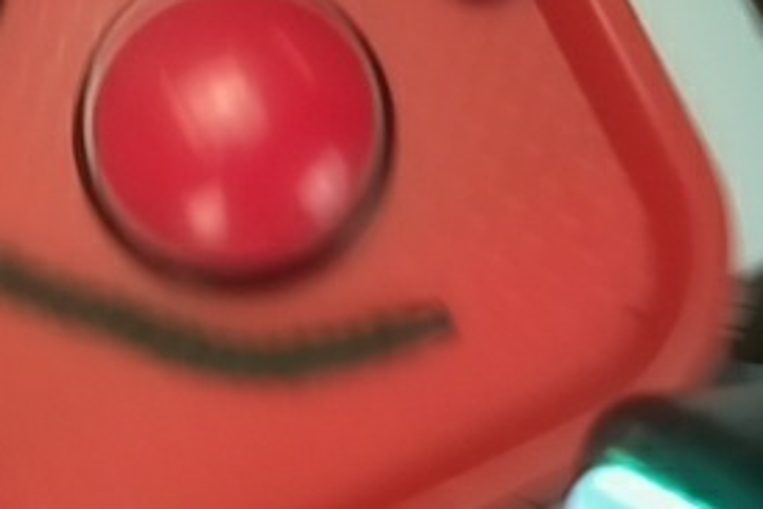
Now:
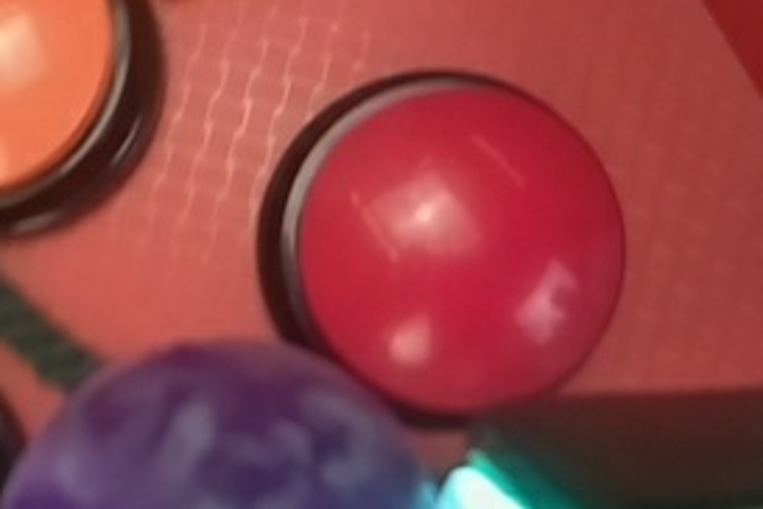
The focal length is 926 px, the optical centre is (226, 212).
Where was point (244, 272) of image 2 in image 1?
[64, 142]
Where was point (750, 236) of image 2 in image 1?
[521, 138]
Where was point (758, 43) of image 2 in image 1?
out of view
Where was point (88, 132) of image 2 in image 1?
out of view
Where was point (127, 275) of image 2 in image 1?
out of view
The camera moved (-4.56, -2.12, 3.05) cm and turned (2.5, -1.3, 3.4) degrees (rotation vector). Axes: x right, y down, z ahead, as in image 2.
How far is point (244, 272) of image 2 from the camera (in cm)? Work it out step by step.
Match in image 1: (64, 142)
Lens distortion: small
Without the rotation = (64, 142) rotated by (-2.5, 1.3, -3.4) degrees = (83, 192)
Shift in x = 83 - 244 = -161 px
Pixels from centre = 83 - 226 = -143 px
Depth = (focal length * move right - pixels from centre * move ahead) / shift = (926 * (-4.56) - (-143) * 3.05) / (-161) = (-4222.56 - (-436.15)) / (-161) = -3786.41 / (-161) = 23.5 cm
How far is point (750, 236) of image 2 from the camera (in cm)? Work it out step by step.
Match in image 1: (521, 138)
Lens distortion: too large to triangulate
Depth ~ 23.3 cm
